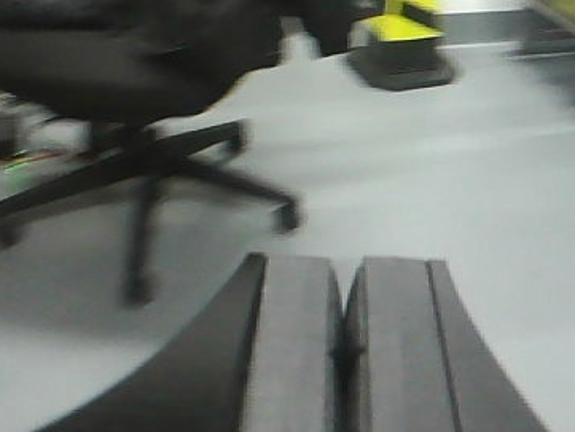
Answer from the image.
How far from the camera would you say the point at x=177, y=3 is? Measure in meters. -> I'd say 1.234 m.
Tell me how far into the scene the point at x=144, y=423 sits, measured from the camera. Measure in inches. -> The camera is 3.3 in from the point at x=144, y=423.
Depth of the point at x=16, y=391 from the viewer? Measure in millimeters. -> It's roughly 1392 mm from the lens.
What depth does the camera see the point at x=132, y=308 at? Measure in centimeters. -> It's about 156.0 cm away.
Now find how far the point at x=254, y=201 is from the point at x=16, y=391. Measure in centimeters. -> Straight line: 67.6 cm.
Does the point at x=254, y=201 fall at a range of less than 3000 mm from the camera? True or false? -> true
